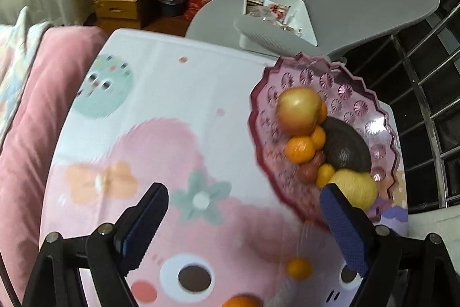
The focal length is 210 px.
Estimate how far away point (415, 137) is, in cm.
45.5
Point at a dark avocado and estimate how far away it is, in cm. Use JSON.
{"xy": [346, 150], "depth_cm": 27.8}
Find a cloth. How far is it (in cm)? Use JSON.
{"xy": [161, 109], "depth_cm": 28.3}
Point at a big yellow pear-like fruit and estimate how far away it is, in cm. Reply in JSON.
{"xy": [298, 105], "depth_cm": 24.6}
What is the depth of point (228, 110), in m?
0.311
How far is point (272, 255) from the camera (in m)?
0.242
